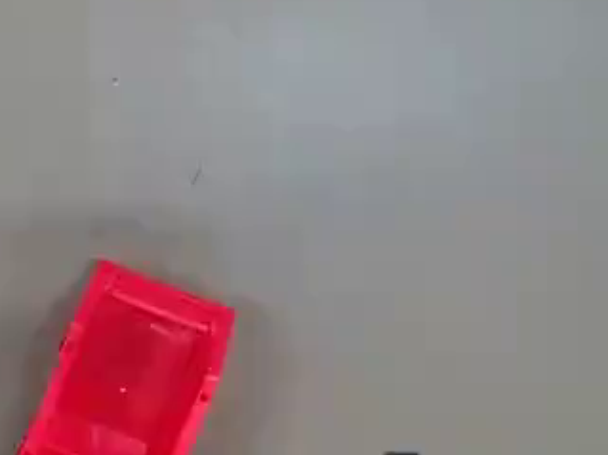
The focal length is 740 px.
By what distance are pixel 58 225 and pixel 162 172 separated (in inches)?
3.72

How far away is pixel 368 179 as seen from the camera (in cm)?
60.2

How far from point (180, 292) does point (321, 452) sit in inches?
7.30

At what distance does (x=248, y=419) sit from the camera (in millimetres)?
614

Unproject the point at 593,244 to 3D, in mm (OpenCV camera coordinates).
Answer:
(234, 13, 634)

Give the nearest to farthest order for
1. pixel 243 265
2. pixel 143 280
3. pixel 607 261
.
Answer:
pixel 143 280, pixel 243 265, pixel 607 261

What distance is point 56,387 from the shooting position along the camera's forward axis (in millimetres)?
513

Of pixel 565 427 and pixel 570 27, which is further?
pixel 565 427

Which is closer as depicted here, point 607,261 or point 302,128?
point 302,128

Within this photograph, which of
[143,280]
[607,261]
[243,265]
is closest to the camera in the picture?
[143,280]

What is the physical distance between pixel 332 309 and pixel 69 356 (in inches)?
8.43

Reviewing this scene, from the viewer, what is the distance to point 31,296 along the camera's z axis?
57.7cm

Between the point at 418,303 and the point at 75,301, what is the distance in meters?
0.28

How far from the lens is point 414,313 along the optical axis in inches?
24.45

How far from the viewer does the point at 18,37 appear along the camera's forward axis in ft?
1.81

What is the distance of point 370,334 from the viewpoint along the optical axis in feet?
2.03

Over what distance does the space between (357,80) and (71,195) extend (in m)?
0.24

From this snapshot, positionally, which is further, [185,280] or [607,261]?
[607,261]

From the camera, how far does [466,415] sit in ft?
2.09

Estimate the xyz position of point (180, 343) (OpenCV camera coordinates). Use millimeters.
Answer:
(-100, 93, 589)

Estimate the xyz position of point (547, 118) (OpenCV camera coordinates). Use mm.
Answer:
(193, -88, 616)

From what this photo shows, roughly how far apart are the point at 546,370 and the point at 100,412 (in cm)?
36.9

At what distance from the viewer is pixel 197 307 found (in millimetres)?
556
